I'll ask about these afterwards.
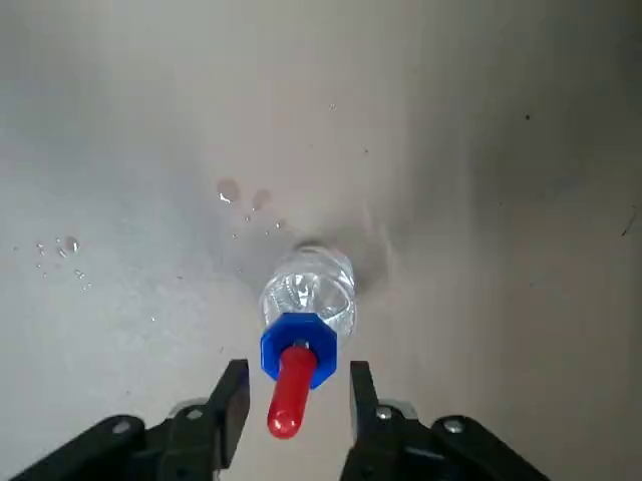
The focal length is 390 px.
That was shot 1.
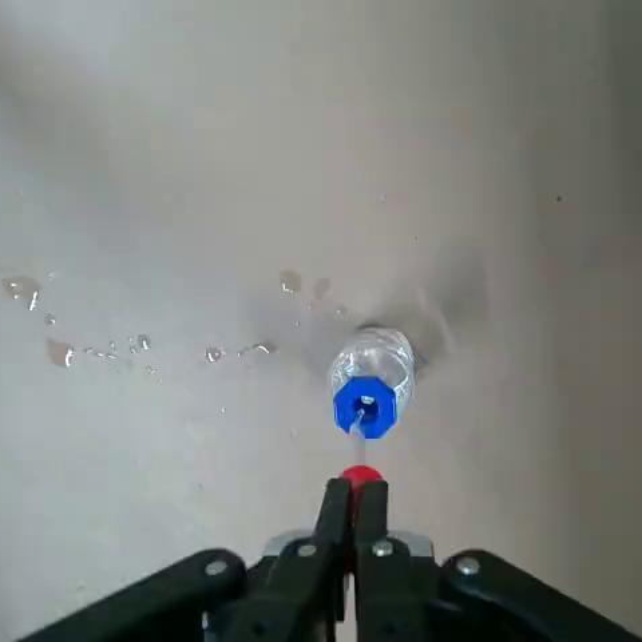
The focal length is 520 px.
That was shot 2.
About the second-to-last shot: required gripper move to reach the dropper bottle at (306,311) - Right by 0.1 cm, up by 1.7 cm, forward by 3.5 cm.
